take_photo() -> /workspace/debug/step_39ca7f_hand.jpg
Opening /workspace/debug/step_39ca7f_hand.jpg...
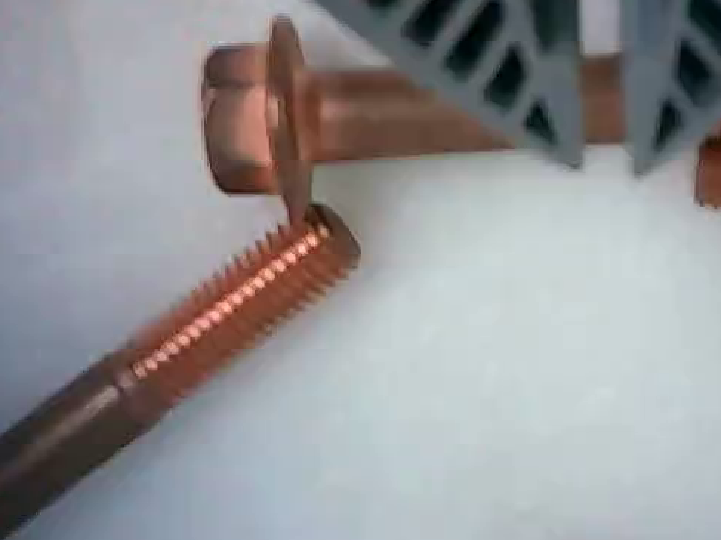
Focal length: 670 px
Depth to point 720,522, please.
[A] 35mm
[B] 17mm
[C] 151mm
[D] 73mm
C
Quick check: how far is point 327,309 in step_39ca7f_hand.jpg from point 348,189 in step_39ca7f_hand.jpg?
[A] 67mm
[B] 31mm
B
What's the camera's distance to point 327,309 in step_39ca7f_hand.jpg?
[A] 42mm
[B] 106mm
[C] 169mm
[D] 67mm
C
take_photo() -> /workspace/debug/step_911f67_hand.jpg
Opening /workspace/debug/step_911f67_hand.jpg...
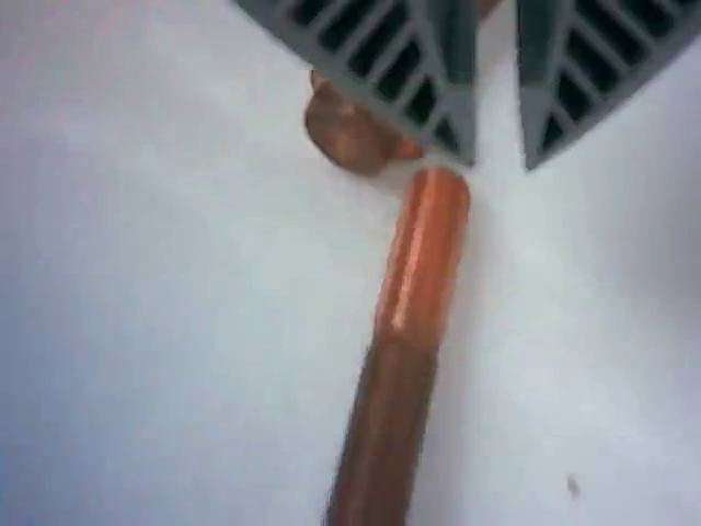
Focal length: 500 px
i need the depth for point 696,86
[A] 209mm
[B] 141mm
B
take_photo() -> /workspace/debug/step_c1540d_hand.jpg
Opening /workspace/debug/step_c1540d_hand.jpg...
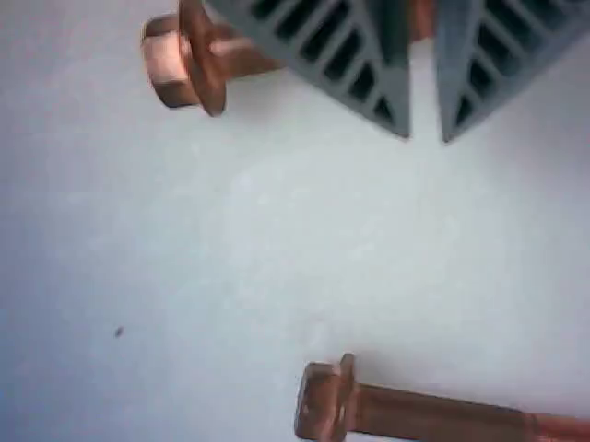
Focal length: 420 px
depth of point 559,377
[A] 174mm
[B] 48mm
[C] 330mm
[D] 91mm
A
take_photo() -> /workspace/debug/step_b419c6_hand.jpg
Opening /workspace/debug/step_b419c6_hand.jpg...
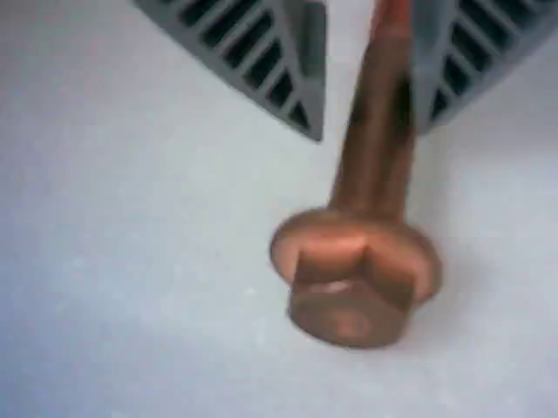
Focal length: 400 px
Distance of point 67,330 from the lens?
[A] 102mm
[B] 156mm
B
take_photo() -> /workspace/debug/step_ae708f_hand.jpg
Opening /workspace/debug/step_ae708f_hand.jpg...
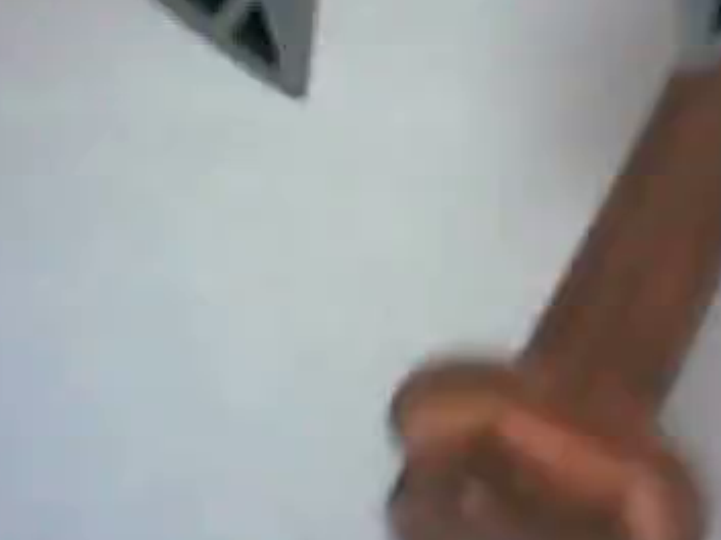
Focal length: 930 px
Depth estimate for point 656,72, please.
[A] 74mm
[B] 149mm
B
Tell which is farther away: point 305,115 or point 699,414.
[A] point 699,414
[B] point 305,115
A
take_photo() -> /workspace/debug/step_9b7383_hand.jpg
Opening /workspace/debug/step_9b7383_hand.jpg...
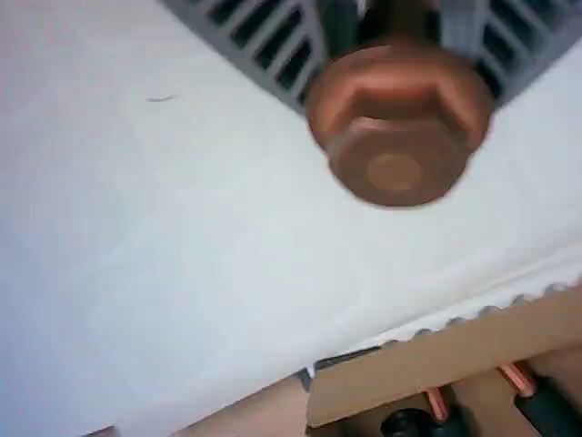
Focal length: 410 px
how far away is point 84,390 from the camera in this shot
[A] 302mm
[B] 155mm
A
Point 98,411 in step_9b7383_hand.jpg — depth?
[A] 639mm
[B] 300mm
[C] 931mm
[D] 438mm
B
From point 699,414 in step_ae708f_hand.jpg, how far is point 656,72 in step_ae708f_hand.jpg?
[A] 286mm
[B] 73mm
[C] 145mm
B
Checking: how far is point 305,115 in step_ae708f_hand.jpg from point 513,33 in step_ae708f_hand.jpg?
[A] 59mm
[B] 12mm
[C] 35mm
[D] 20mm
C
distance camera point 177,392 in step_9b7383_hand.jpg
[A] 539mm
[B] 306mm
B
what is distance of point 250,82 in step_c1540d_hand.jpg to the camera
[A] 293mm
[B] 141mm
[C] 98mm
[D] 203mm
D
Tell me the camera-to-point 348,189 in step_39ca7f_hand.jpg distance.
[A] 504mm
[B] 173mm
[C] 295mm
B
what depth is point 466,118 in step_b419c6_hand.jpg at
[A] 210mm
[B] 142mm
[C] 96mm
B
